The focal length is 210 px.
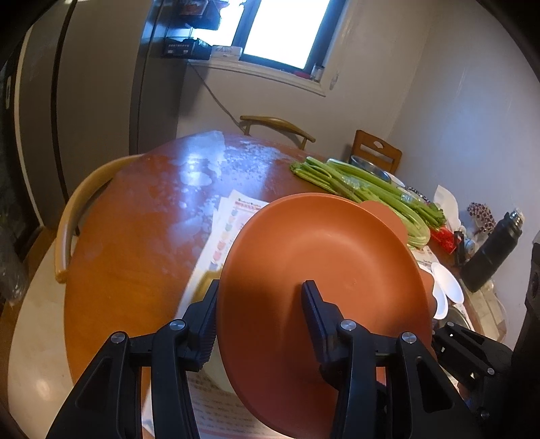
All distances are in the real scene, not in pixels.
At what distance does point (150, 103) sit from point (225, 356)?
1.00m

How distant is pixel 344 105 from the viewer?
3.921 ft

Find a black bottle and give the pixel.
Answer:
(493,249)

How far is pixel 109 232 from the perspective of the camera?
0.23 metres

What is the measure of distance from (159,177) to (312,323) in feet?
1.25

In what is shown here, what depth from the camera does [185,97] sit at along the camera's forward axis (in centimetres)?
107.2

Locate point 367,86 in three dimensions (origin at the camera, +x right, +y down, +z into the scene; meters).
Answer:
(0.717, -1.026, 1.084)

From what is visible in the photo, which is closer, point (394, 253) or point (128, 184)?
point (394, 253)

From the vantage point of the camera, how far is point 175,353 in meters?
0.06

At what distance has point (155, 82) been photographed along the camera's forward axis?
0.65 meters

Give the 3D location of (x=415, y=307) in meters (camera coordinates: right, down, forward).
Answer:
(0.103, 0.053, 0.110)

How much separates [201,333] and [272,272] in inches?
2.38

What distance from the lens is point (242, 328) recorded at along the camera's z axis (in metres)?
0.10

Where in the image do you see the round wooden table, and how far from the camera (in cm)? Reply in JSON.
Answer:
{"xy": [135, 236], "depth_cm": 24.2}

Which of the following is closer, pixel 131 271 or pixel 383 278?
pixel 383 278

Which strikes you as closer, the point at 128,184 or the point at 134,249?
the point at 134,249

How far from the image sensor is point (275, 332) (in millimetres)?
107

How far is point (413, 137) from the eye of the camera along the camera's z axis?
1078 millimetres

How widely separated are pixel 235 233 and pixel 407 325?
0.816 feet
